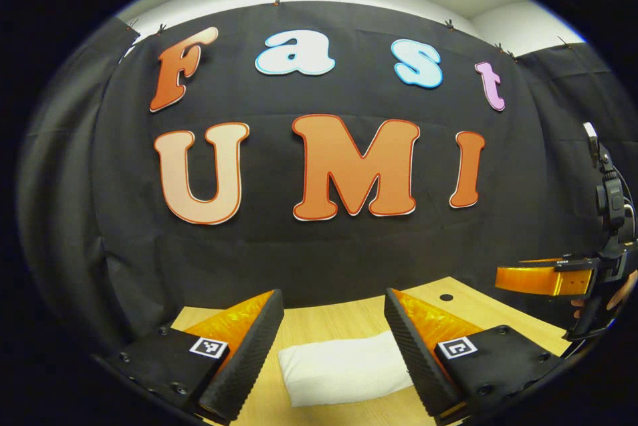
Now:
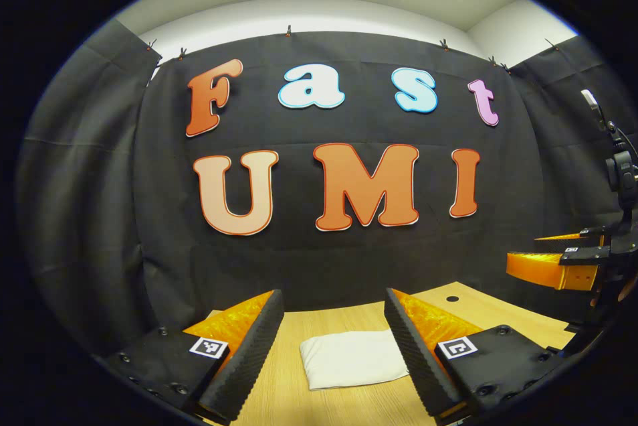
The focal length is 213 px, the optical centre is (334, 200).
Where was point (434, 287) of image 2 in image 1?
[425, 282]
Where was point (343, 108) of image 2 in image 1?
[332, 76]
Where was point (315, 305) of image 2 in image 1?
[295, 305]
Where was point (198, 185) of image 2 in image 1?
[159, 165]
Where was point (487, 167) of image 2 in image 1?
[492, 154]
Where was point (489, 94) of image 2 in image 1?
[496, 78]
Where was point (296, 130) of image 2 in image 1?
[274, 100]
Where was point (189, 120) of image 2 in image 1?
[154, 94]
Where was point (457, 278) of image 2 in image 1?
[450, 274]
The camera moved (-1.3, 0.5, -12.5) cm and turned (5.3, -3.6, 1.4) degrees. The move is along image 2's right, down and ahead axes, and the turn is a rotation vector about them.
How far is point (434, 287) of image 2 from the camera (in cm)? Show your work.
Same point in image 1: (425, 282)
Lens distortion: too large to triangulate
Depth by eye ≈ 82.8 cm
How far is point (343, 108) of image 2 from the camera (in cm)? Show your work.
Same point in image 1: (332, 76)
Lens distortion: too large to triangulate
Depth by eye ≈ 68.5 cm
